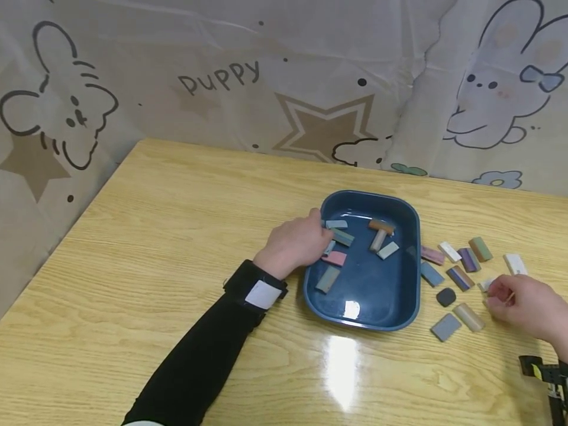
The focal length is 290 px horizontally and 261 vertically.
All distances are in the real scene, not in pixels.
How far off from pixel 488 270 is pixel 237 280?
16.47 inches

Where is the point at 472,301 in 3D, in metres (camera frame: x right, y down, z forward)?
(0.307, 0.160, 0.453)

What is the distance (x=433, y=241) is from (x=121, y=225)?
0.566 m

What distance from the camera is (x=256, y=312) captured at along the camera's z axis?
372mm

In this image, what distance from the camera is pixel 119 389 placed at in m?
0.413

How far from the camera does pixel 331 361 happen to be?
41.5 cm

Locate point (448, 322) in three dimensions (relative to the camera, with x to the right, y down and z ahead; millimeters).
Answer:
(254, 188, 433)

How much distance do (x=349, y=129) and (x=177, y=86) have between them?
0.310 metres

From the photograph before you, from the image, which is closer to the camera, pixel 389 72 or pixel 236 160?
pixel 389 72

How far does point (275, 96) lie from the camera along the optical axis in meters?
0.505

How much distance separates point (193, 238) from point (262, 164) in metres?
0.231

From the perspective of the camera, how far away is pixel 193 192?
60.5 cm

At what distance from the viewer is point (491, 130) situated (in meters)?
0.472

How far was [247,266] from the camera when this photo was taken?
0.388 meters

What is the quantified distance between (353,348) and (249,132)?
472 mm

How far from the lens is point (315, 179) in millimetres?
609

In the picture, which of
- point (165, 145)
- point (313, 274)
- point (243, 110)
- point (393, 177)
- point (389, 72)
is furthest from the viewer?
point (165, 145)

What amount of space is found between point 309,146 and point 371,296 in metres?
0.338

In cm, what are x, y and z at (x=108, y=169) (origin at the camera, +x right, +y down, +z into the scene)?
(-35.1, -9.7, 63.2)

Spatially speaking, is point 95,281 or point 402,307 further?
point 95,281

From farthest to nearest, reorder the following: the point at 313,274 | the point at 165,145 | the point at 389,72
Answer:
the point at 165,145, the point at 313,274, the point at 389,72

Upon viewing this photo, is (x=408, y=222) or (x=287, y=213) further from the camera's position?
(x=287, y=213)

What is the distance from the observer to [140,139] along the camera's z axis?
68.4 centimetres
